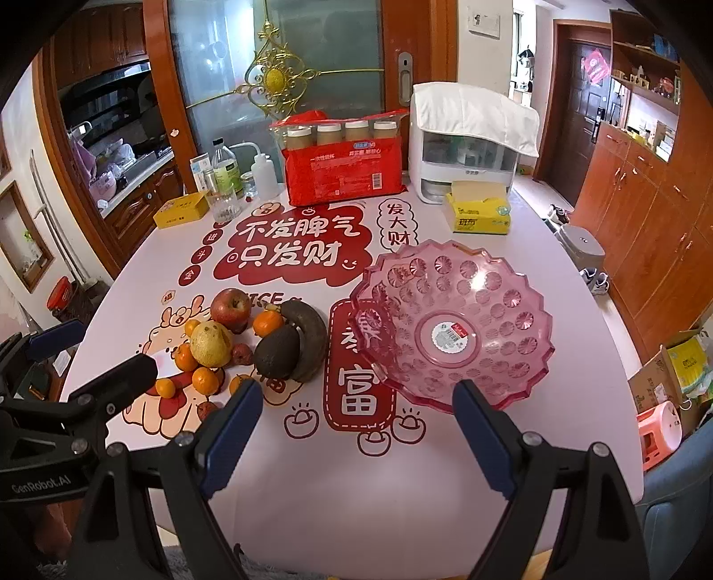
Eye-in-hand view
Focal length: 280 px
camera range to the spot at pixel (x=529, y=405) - 29.8 cm
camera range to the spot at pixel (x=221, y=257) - 52.6 cm
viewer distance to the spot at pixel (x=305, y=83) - 53.6 cm
